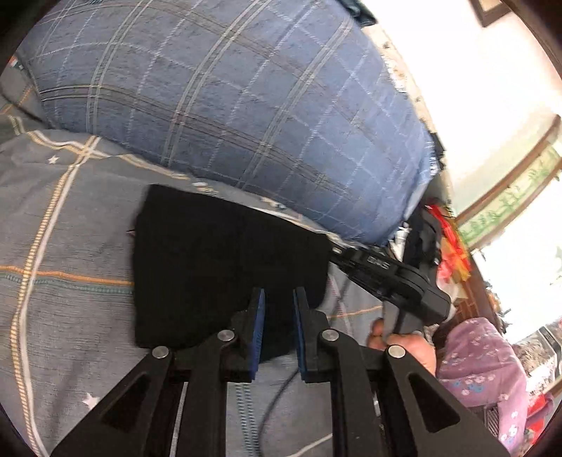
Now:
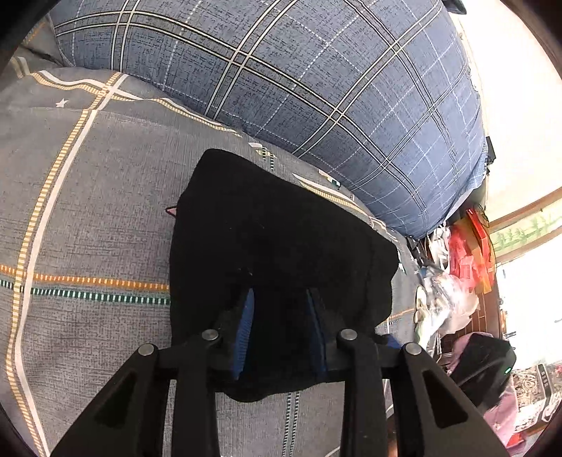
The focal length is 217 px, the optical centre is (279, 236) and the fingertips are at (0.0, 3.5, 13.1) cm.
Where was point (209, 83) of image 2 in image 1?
[160, 140]
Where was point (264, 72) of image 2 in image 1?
[198, 125]
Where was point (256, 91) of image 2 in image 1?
[196, 141]
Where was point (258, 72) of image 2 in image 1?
[194, 126]
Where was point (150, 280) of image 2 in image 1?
[116, 278]
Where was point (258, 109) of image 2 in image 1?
[200, 155]
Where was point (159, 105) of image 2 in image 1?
[123, 161]
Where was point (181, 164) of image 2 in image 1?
[139, 202]
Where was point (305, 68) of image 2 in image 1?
[229, 115]
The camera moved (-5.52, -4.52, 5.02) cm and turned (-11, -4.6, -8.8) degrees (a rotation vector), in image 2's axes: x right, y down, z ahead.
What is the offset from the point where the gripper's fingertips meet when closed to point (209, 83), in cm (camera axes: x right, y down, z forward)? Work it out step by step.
Match in image 1: (160, 140)
Lens distortion: too large to triangulate
Depth by eye ≈ 20.5 cm
Right of the camera ≈ -8.5 cm
Down from the camera ≈ -18.5 cm
Offset = (right, down, depth) - fingertips = (-8.5, -18.5, 20.5) - (0.0, 3.5, 13.1) = (-8.5, -22.0, 7.4) cm
Would closing now pinch that exact spot? no
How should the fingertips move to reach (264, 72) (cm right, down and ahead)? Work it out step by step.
Match in image 1: (198, 125)
Lens distortion: too large to triangulate
Depth by eye ≈ 20.4 cm
Right of the camera ≈ -1.8 cm
Down from the camera ≈ -19.6 cm
Offset = (right, down, depth) - fingertips = (-1.8, -19.6, 20.4) - (0.0, 3.5, 13.1) = (-1.8, -23.1, 7.3) cm
Would closing now pinch that exact spot? no
